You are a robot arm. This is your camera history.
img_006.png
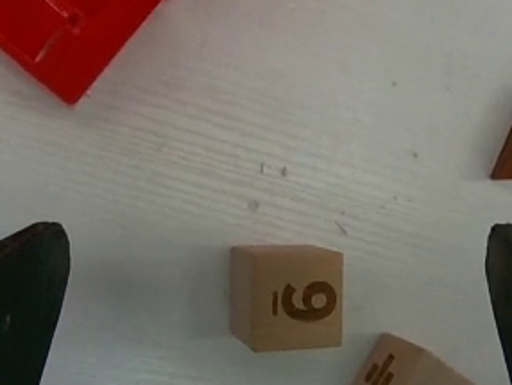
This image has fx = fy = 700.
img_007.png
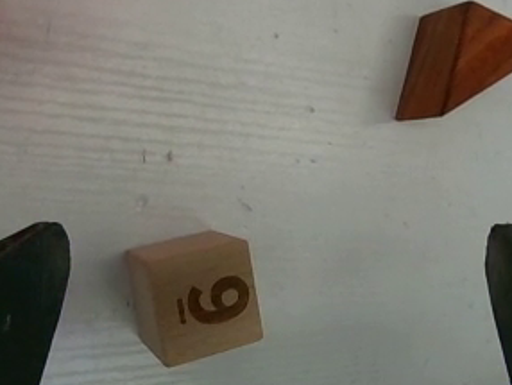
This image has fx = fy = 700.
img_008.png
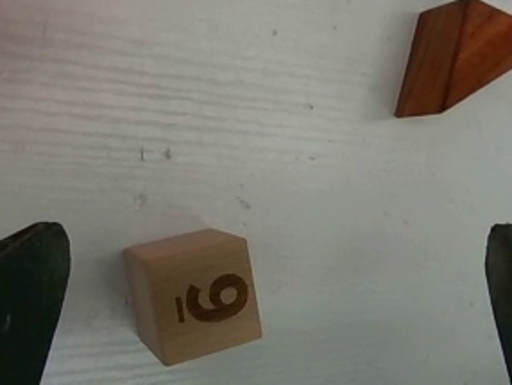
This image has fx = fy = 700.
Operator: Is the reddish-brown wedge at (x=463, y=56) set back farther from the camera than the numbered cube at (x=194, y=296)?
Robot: yes
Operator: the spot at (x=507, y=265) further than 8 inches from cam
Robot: no
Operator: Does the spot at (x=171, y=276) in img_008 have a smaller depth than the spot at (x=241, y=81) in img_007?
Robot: yes
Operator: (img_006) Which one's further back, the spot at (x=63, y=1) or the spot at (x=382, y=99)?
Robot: the spot at (x=382, y=99)
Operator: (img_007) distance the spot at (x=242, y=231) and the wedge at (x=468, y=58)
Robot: 3.8 inches
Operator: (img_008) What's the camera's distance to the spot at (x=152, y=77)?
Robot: 8.6 inches
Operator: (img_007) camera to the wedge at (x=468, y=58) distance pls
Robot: 9.0 inches
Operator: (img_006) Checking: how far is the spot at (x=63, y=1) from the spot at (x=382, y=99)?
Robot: 4.8 inches
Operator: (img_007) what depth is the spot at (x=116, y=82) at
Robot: 8.5 inches
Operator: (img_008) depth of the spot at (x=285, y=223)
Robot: 9.3 inches
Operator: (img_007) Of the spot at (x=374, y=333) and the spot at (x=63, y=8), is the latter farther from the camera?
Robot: no
